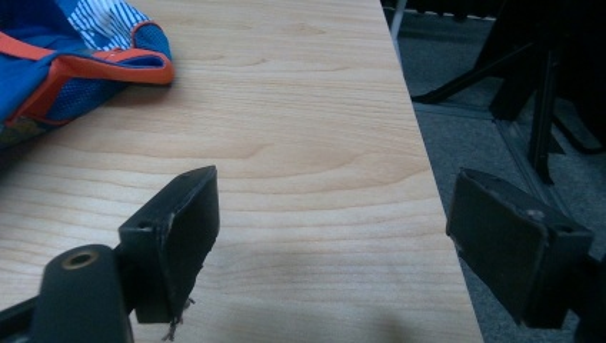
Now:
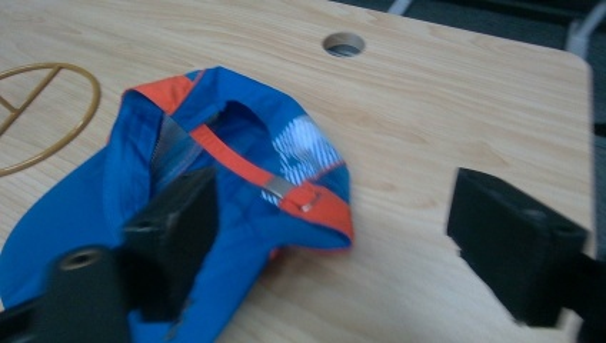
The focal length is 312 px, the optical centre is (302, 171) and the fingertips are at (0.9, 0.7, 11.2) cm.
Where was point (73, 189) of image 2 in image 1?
out of view
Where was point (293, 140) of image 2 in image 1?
[91, 7]
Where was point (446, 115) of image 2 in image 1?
[267, 11]
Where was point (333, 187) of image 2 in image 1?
[151, 48]
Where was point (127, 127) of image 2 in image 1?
out of view
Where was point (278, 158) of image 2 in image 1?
[82, 40]
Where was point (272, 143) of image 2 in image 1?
[69, 21]
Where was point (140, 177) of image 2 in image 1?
out of view
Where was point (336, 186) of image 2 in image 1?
[154, 47]
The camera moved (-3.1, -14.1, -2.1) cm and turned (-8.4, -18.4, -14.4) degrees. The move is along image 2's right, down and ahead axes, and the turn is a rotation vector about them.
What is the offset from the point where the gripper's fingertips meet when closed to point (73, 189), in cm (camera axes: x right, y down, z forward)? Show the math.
Same point in image 1: out of view, so can't triangulate
Depth by eye ≈ 25.3 cm
Right of the camera ≈ -18.8 cm
Down from the camera ≈ 1.5 cm
From the fingertips = (right, down, depth) - fingertips = (-18.8, 1.5, 25.3) - (0.9, 0.7, 11.2) = (-19.7, 0.8, 14.1) cm
Is that point where the fingertips would close? no
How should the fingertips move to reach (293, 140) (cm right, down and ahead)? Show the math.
Same point in image 1: (91, 7)
Lens distortion: small
With the camera's turn undone = (91, 7) rotated by (8.4, 18.4, 14.4) degrees = (249, -65)
Disparity in y = -65 - 140 = -205 px
Pixels from centre = -65 - 171 = -236 px
Depth = (focal length × move down - pixels from centre × move ahead) / disparity = (312 × (-14.1) - (-236) × (-2.1)) / (-205) = (-4399.2 - 495.6) / (-205) = -4894.8 / (-205) = 23.9 cm
Right of the camera = (x - centre x) × depth / focal length = (293 - 302) × 23.9 / 312 = -0.7 cm
Down from the camera = (y - centre y) × depth / focal length = (140 - 171) × 23.9 / 312 = -2.4 cm
From the fingertips = (right, down, depth) - fingertips = (-0.7, -2.4, 23.9) - (0.9, 0.7, 11.2) = (-1.6, -3.1, 12.7) cm
Is that point where the fingertips would close? no
